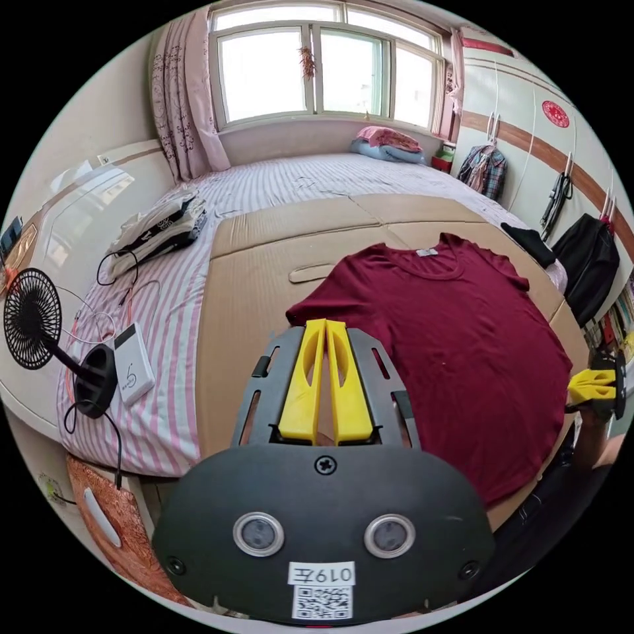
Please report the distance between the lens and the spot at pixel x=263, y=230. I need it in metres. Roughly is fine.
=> The spot at pixel x=263, y=230 sits about 0.59 metres away.
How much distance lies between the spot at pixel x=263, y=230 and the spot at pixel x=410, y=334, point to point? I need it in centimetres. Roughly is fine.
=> Approximately 57 centimetres.
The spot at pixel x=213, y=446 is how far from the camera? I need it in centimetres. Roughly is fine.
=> The depth is 24 centimetres.
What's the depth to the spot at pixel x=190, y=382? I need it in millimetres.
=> Close to 311 millimetres.
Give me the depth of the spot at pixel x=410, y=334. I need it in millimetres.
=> Somewhere near 336 millimetres.
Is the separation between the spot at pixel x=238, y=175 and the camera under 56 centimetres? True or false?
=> false
